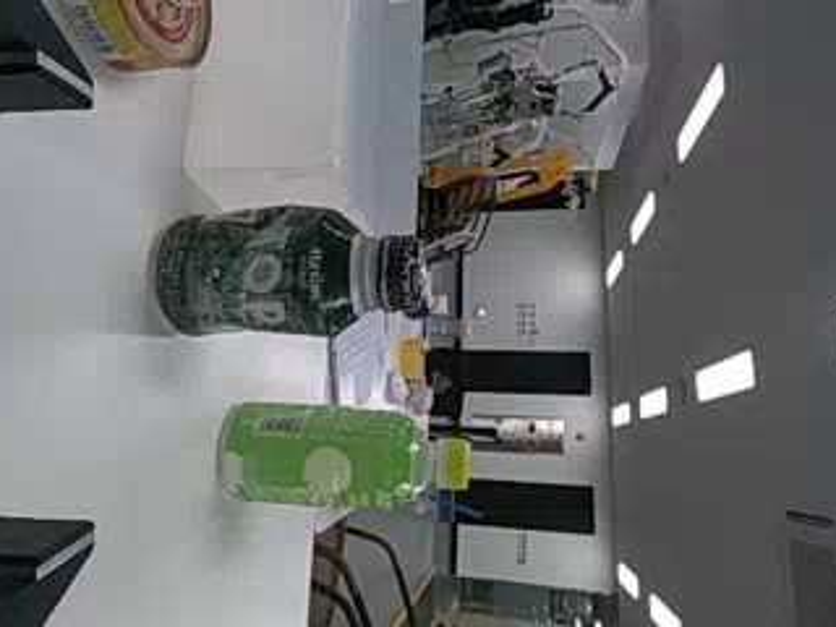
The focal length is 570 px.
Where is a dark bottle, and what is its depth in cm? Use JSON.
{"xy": [275, 267], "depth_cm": 26.9}
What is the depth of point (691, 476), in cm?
530.8
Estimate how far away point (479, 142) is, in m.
4.716
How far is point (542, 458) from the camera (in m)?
8.988
